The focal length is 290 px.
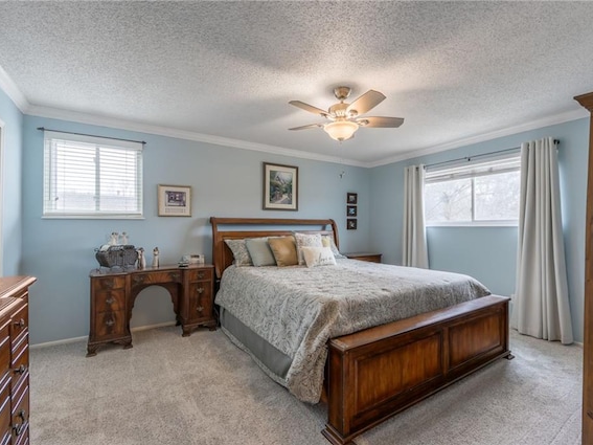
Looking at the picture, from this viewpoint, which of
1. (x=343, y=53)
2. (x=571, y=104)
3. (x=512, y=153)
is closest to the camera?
(x=343, y=53)

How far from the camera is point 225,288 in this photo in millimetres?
3476

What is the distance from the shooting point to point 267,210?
4555 millimetres

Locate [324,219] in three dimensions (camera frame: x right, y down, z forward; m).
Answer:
(0.49, -0.06, 5.12)

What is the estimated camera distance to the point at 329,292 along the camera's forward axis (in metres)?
2.25

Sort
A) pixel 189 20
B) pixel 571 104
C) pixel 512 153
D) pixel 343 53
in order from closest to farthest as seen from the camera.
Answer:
pixel 189 20
pixel 343 53
pixel 571 104
pixel 512 153

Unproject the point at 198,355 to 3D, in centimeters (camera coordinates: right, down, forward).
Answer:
(-98, 133, 286)

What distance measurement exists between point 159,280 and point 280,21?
112 inches

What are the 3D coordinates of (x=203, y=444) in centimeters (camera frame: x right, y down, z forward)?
(-55, 131, 170)

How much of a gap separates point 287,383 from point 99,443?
3.78ft

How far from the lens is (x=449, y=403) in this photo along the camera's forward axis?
2.12m

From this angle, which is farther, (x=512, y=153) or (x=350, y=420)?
(x=512, y=153)

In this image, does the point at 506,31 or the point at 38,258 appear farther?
the point at 38,258

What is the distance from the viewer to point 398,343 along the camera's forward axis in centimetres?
199

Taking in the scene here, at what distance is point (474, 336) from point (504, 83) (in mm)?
2213

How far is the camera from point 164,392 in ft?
7.29

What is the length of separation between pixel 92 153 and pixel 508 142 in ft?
16.9

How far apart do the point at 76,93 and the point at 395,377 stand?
366cm

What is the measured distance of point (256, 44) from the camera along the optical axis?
1971 mm

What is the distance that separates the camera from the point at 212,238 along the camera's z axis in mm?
3961

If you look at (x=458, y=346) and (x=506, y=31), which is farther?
(x=458, y=346)

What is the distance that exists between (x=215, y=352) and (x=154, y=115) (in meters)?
2.69

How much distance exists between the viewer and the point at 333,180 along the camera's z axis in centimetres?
526
